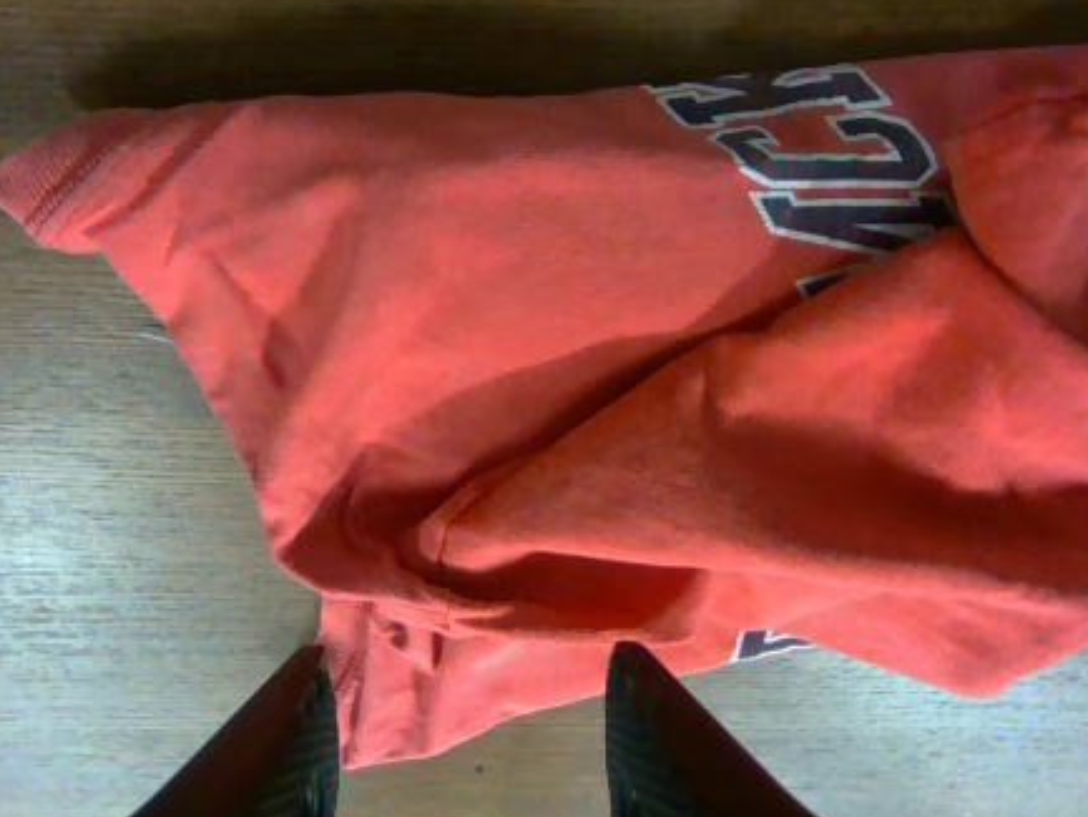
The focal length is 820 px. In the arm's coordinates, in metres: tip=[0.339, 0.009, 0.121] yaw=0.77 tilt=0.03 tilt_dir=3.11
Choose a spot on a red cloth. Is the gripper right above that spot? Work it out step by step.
Red cloth: pixel (589, 443)
Going straight down, the gripper lands at: (482, 366)
Error right in the picture ≈ 0.024 m
Error up in the picture ≈ -0.014 m
Picture right, in the arm's axes = (cos(yaw), sin(yaw)) = (cos(0.77), sin(0.77)) = (0.718, 0.696)
Picture up, in the arm's axes = (-sin(yaw), cos(yaw)) = (-0.696, 0.718)
Move = error right × picture right + error up × picture up = 0.024 × (0.718, 0.696) + (-0.014) × (-0.696, 0.718) = (0.027, 0.007) m
New position = tip + move = (0.339, 0.009) + (0.027, 0.007) = (0.366, 0.016) m
Length of the move = √(0.027² + 0.007²) = 0.028 m
Lined up (within 0.02 m)? 0.028 ≥ 0.02, so no
